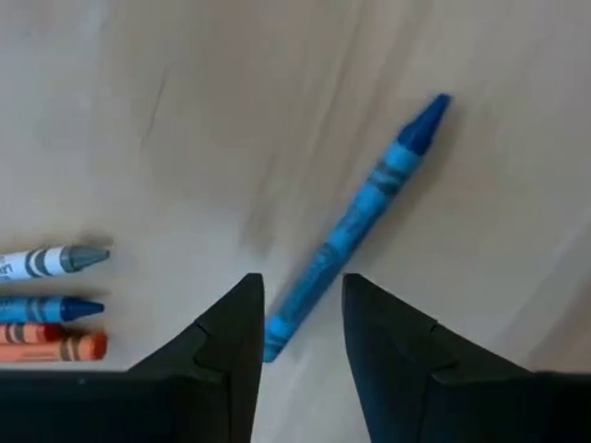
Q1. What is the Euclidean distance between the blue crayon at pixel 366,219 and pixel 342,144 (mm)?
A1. approximately 20 mm

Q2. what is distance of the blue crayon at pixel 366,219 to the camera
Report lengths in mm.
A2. approximately 106 mm

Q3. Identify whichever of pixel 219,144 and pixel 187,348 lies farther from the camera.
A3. pixel 219,144

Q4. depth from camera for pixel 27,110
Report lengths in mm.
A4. approximately 98 mm

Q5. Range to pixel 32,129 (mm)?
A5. approximately 100 mm

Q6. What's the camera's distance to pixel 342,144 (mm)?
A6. approximately 101 mm

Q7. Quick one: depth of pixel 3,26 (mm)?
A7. approximately 89 mm

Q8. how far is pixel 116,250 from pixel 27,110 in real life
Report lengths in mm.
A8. approximately 44 mm

